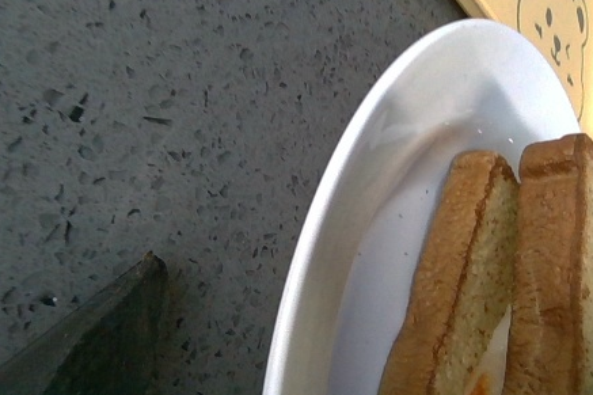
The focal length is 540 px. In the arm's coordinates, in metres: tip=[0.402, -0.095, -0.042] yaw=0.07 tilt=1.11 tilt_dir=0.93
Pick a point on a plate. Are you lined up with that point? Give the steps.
Plate: at (472, 86)
Spot straight below the gripper: (332, 275)
Error right in the picture ≈ 0.051 m
Error up in the picture ≈ 0.054 m
Picture right, in the arm's axes = (cos(yaw), sin(yaw)) = (cos(0.07), sin(0.07)) = (0.998, 0.070)
Picture up, in the arm's axes = (-sin(yaw), cos(yaw)) = (-0.070, 0.998)
Move = error right * picture right + error up * picture up = 0.051 * (0.998, 0.070) + 0.054 * (-0.070, 0.998) = (0.047, 0.057) m
Goal = tip + move = (0.402, -0.095) + (0.047, 0.057) = (0.449, -0.038) m
Length of the move = sqrt(0.047^2 + 0.057^2) = 0.074 m
Lined up (within 0.02 m)? 0.074 >= 0.02, so no
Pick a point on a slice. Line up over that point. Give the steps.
Slice: at (463, 277)
Spot straight below the gripper: (332, 275)
Error right in the picture ≈ 0.063 m
Error up in the picture ≈ 0.001 m
Picture right, in the arm's axes = (cos(yaw), sin(yaw)) = (cos(0.07), sin(0.07)) = (0.998, 0.070)
Picture up, in the arm's axes = (-sin(yaw), cos(yaw)) = (-0.070, 0.998)
Move = error right * picture right + error up * picture up = 0.063 * (0.998, 0.070) + 0.001 * (-0.070, 0.998) = (0.063, 0.005) m
Goal = tip + move = (0.402, -0.095) + (0.063, 0.005) = (0.465, -0.090) m
Length of the move = sqrt(0.063^2 + 0.005^2) = 0.063 m
Lined up before moving (within 0.02 m)? 0.063 >= 0.02, so no
